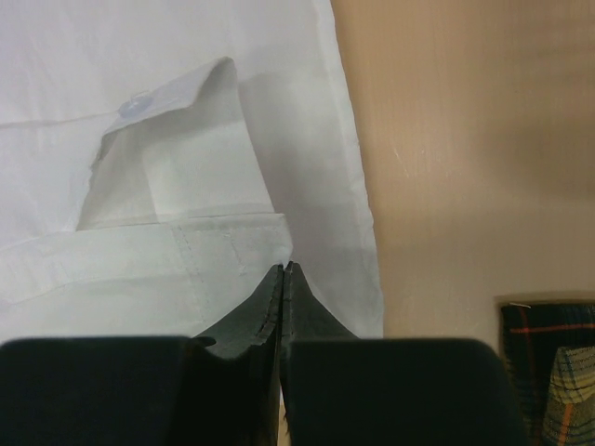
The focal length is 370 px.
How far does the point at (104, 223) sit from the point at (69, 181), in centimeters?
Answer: about 2.7 cm
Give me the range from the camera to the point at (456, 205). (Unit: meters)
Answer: about 0.163 m
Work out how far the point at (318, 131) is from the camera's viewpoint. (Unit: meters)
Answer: about 0.159 m
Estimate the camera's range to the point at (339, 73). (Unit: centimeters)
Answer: about 15.7 cm
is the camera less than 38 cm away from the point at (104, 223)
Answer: yes
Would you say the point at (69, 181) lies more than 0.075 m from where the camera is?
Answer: yes
